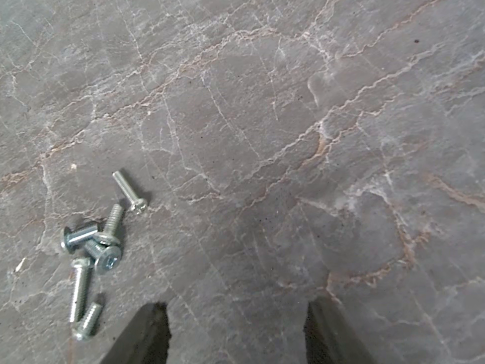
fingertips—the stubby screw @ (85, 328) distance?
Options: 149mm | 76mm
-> 76mm
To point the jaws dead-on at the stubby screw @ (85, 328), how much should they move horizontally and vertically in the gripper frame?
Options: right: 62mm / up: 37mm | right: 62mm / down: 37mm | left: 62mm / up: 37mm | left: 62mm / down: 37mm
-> left: 62mm / down: 37mm
